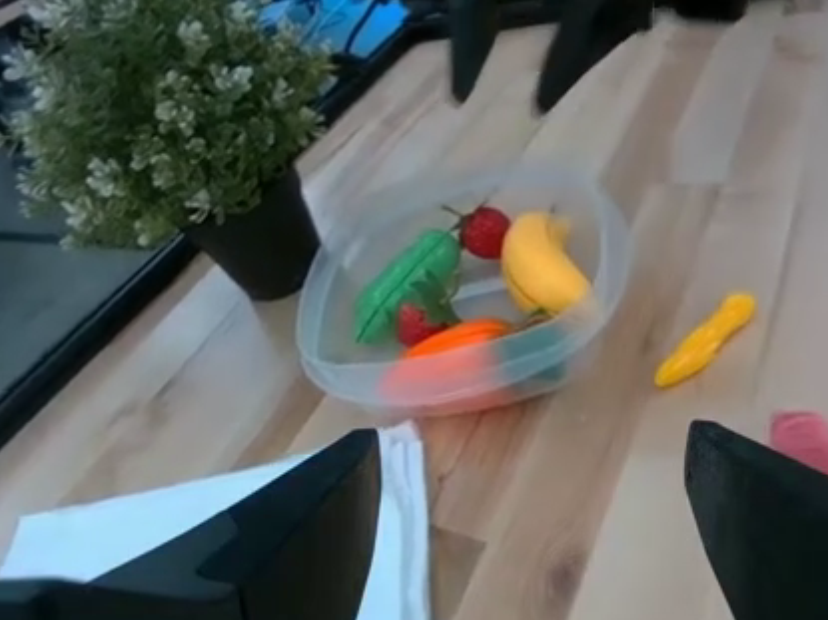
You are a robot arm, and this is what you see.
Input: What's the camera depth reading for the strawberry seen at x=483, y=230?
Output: About 39.3 cm.
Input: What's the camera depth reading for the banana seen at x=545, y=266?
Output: About 33.8 cm.
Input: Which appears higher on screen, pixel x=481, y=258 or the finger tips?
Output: Pixel x=481, y=258.
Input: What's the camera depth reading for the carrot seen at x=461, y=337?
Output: About 30.8 cm.
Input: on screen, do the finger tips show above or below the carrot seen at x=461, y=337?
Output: Below.
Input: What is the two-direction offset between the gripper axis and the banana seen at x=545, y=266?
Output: Right 2.9 cm, then down 2.3 cm.
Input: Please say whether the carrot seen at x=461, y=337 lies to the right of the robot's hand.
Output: No.
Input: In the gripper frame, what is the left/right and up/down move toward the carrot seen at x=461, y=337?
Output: Left 1.4 cm, then down 4.8 cm.
